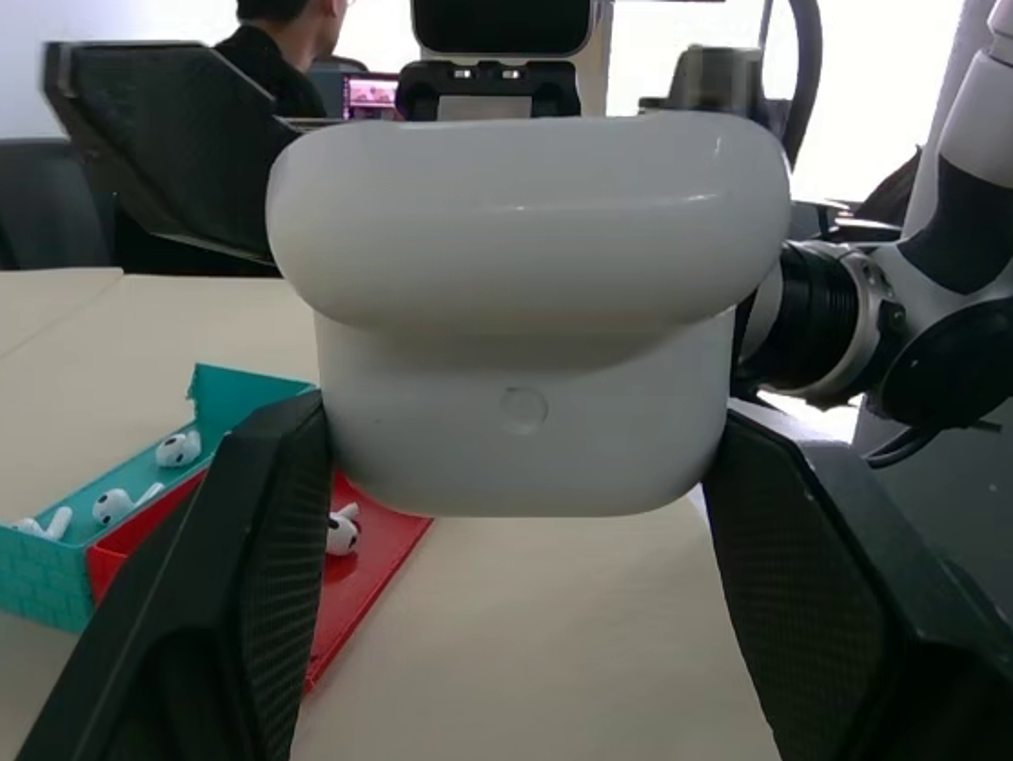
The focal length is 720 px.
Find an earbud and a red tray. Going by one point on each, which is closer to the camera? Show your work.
Earbud: pixel (177, 449), depth ≈ 36.4 cm
Red tray: pixel (358, 576), depth ≈ 28.0 cm
Compare the depths: 28.0 < 36.4
Answer: red tray
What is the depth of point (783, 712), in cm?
7.2
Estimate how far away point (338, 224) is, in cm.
7.1
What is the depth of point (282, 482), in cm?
7.4
